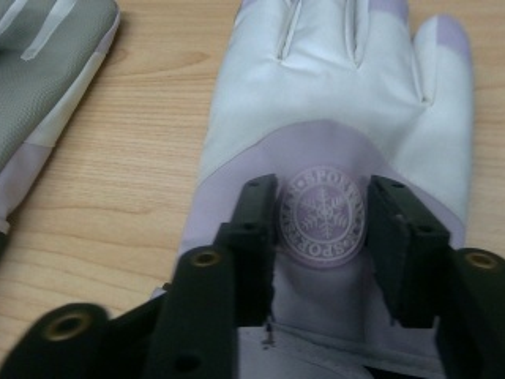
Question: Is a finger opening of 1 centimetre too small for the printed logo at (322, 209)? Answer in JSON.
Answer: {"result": true}

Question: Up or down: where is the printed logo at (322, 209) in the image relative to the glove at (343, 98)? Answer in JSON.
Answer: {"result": "down"}

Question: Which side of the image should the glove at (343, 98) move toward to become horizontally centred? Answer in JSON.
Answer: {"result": "left"}

